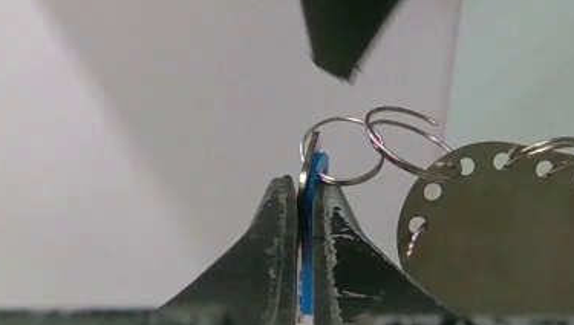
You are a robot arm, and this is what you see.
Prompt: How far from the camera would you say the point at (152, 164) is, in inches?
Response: 30.9 inches

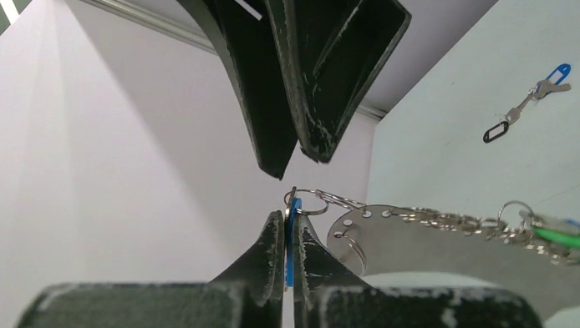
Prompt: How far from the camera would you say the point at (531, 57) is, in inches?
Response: 20.8 inches

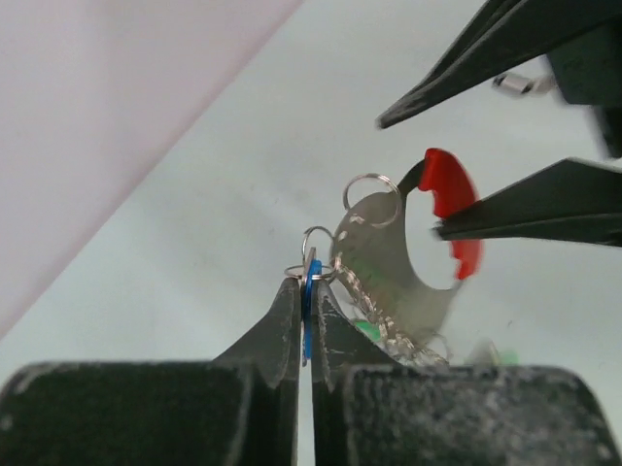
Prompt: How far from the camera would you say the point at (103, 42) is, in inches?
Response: 22.0 inches

